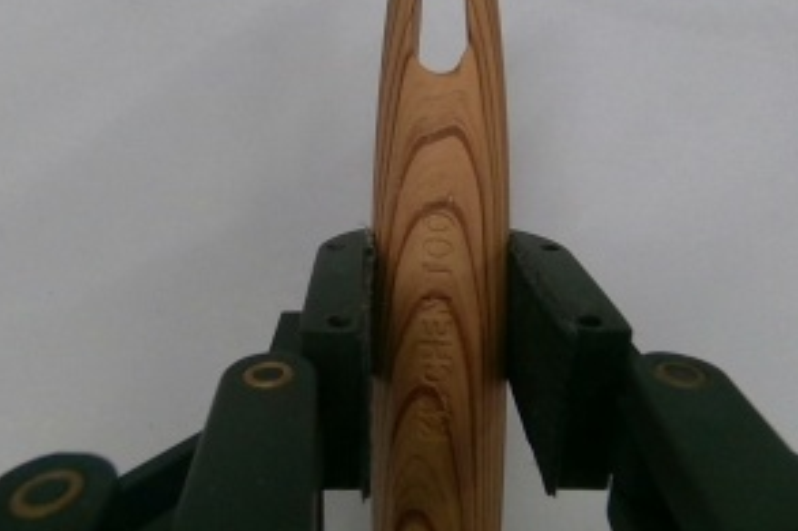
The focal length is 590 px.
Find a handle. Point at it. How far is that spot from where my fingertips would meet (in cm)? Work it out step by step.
Where the fingertips would meet: pixel (426, 287), depth ≈ 11.4 cm
Handle: pixel (439, 194), depth ≈ 9.3 cm
Forward = object depth − fingertip depth = 9.3 − 11.4 = -2.1 cm
Right of the fingertips ≈ 0.0 cm
Down from the fingertips ≈ -1.6 cm
Straight-line distance = √(forward² + right² + down²) = √((-2.1)² + 0.0² + (-1.6)²) = 2.6 cm
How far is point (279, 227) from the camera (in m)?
0.142
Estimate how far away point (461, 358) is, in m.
0.091
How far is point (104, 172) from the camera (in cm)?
14.5
